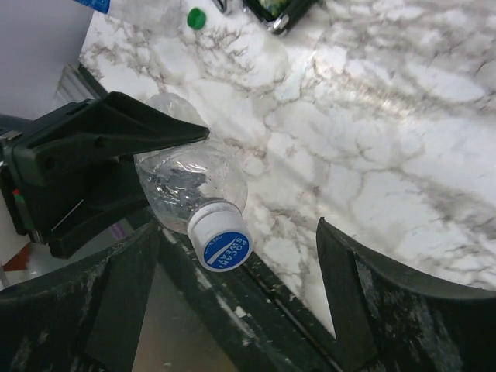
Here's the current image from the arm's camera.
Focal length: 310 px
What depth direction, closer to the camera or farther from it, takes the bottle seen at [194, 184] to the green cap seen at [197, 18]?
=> Farther
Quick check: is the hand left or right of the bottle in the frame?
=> Right
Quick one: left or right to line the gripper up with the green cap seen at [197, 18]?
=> Left
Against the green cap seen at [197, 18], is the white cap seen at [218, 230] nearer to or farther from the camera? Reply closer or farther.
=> Closer
